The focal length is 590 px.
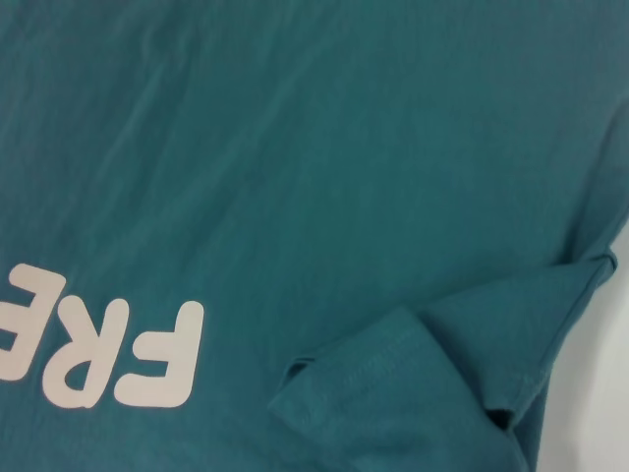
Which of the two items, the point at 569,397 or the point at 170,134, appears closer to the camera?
the point at 569,397

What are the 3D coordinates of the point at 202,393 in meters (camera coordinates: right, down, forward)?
(-0.050, 0.066, 0.255)

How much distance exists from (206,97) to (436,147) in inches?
5.06

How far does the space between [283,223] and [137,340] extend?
0.085 metres

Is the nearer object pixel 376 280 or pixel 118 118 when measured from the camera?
pixel 376 280

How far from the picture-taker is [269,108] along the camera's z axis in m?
0.317

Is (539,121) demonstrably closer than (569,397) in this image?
No

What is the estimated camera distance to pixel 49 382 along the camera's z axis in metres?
0.267

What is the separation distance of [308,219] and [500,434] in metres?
0.125

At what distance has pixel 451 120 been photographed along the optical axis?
0.972 ft

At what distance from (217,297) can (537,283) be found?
0.140m

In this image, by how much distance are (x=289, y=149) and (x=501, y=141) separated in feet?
0.341

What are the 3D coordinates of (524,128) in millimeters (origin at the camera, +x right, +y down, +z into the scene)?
(98, -53, 288)

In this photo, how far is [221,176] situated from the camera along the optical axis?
0.302 metres

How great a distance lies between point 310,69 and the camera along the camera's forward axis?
32.5cm

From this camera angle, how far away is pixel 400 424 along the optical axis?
0.763ft

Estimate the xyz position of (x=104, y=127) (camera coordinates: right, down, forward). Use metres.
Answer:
(-0.117, -0.061, 0.328)

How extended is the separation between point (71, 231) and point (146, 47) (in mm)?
121

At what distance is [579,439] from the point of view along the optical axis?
22.8 cm

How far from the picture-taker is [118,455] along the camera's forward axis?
24.9 cm

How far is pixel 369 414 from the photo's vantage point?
0.236 metres
